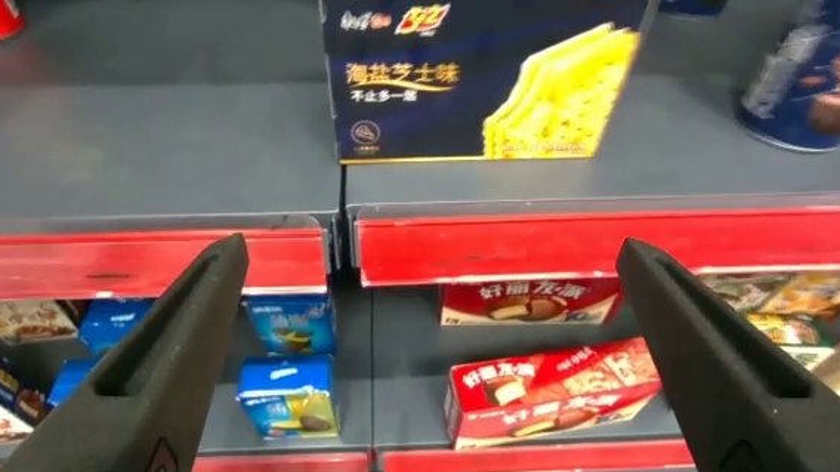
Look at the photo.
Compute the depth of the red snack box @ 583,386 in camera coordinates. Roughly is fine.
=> 48 centimeters
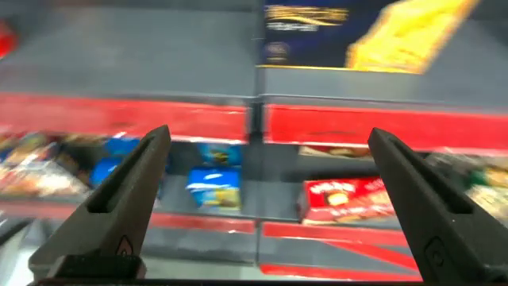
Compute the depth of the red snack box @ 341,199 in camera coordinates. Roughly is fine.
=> 46 centimeters
